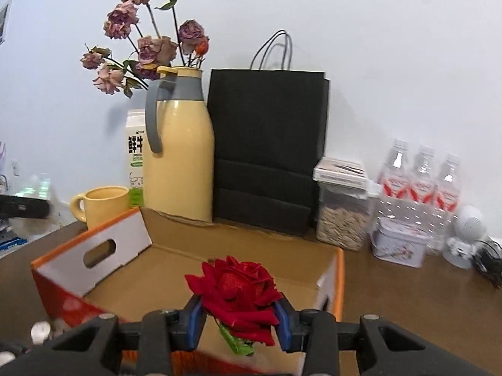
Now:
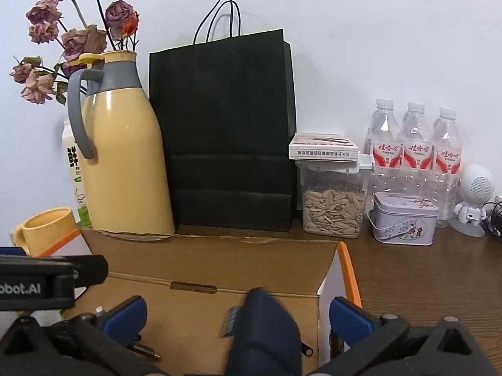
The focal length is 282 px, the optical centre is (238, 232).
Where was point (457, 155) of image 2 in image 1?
[456, 196]
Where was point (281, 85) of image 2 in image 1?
[316, 118]
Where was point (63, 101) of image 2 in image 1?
[129, 96]
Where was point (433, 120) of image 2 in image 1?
[440, 163]
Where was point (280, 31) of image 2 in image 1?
[322, 74]
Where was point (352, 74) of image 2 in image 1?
[378, 114]
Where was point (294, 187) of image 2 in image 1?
[315, 201]
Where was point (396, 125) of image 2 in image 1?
[407, 163]
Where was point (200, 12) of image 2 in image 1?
[257, 37]
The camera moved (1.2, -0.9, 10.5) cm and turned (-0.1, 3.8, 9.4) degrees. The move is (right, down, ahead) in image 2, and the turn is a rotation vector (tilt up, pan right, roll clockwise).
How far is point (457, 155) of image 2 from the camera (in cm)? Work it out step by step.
Match in image 1: (456, 196)
Lens distortion: too large to triangulate
Depth by eye ≈ 37.3 cm
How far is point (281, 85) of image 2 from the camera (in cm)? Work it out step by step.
Match in image 1: (316, 118)
Lens distortion: too large to triangulate
Depth by eye ≈ 36.8 cm
